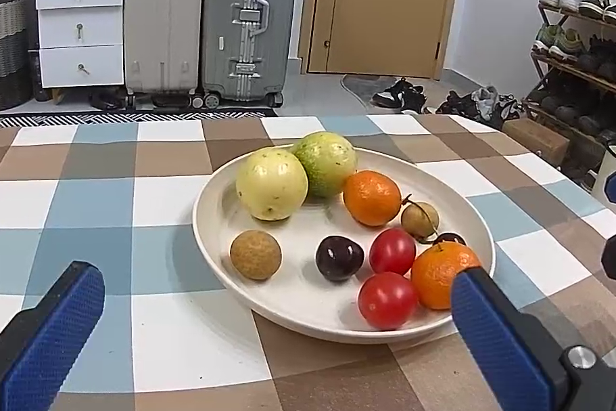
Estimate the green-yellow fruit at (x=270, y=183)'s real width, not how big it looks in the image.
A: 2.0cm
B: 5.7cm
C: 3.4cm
B
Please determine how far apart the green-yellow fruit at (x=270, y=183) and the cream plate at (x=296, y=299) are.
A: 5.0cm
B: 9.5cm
B
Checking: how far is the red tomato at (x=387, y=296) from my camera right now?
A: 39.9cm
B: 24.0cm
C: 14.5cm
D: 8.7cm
B
